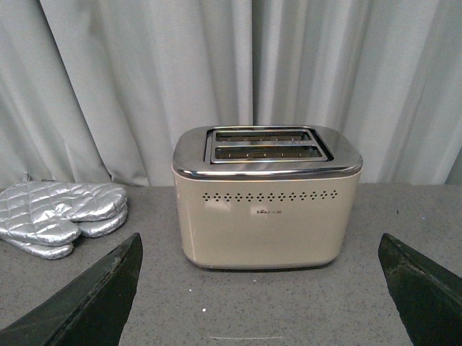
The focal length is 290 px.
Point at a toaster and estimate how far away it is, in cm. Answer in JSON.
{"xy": [265, 192], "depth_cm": 35.0}
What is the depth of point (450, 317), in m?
0.071
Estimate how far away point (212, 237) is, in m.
0.394
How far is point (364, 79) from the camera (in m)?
0.575
